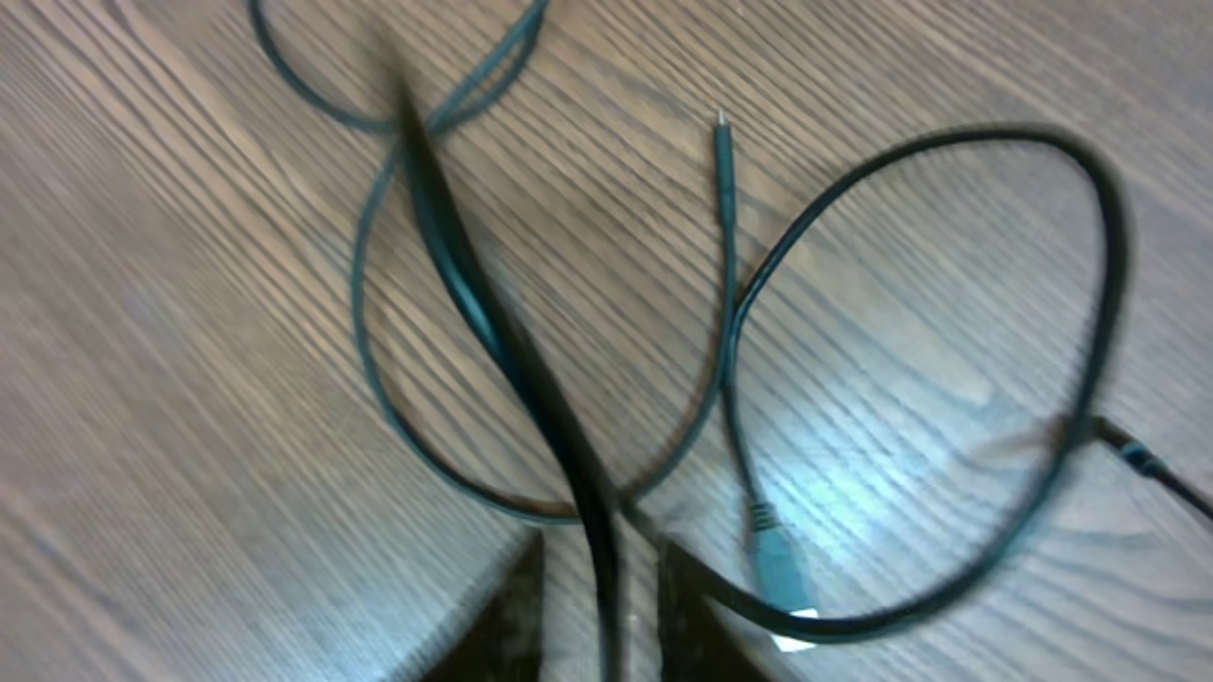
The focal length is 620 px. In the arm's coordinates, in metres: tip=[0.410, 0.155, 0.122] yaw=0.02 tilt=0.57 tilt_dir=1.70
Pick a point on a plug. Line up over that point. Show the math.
Plug: at (781, 578)
Where the gripper would land: (629, 474)
Error right in the image ≈ 0.054 m
Error up in the image ≈ -0.034 m
Image right, in the arm's axes = (cos(yaw), sin(yaw)) = (cos(0.02), sin(0.02)) = (1.000, 0.020)
Image up, in the arm's axes = (-sin(yaw), cos(yaw)) = (-0.020, 1.000)
Move = error right × image right + error up × image up = 0.054 × (1.000, 0.020) + (-0.034) × (-0.020, 1.000) = (0.055, -0.033) m
Goal = tip + move = (0.410, 0.155) + (0.055, -0.033) = (0.465, 0.122) m
Length of the move = √(0.055² + (-0.033)²) = 0.064 m
Lined up before moving (within 0.02 m)? 0.064 ≥ 0.02, so no
